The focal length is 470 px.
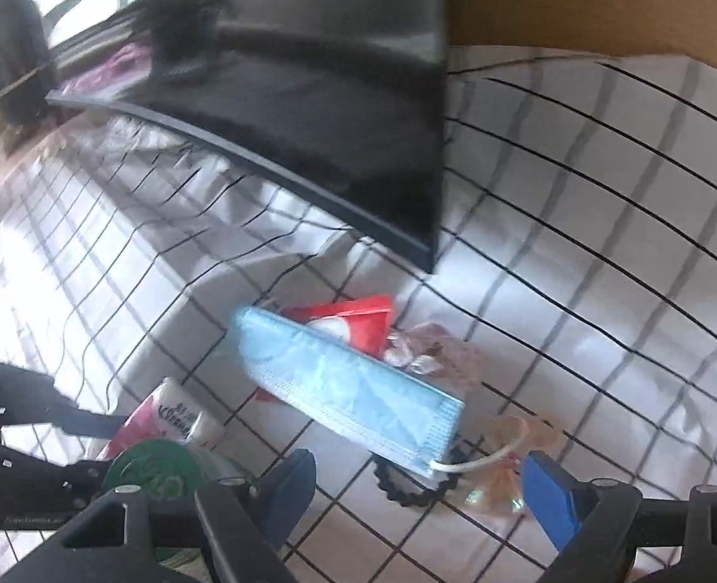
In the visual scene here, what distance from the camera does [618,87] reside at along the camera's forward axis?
0.24 metres

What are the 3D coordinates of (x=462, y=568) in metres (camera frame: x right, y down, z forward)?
(0.056, 0.154, 0.227)

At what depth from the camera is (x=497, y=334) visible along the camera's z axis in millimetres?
295

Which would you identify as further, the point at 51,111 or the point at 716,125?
the point at 51,111

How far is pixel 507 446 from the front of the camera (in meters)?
0.25

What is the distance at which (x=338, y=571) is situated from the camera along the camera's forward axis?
0.24m

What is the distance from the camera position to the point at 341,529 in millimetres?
251

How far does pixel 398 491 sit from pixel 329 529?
47 mm

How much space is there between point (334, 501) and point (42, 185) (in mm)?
534

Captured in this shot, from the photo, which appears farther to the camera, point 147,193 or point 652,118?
point 147,193

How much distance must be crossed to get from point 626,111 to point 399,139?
150 mm

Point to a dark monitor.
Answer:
(297, 121)

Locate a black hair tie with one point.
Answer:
(404, 484)

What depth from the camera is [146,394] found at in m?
0.30

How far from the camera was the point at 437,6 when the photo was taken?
0.488 ft

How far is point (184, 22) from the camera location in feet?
0.91

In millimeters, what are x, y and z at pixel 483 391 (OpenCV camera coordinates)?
(79, 63, 286)

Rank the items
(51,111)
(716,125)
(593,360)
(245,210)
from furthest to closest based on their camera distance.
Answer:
1. (51,111)
2. (245,210)
3. (593,360)
4. (716,125)

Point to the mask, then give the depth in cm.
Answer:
(348, 389), 26.6 cm

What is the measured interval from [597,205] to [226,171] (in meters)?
0.32
